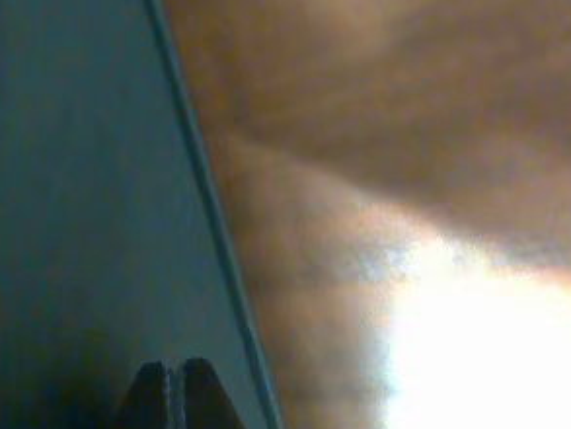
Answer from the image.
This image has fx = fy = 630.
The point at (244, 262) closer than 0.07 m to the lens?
no

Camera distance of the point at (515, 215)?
0.122 m

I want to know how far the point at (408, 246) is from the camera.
0.129 m

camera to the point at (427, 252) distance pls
0.128 m

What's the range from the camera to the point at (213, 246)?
0.133 m

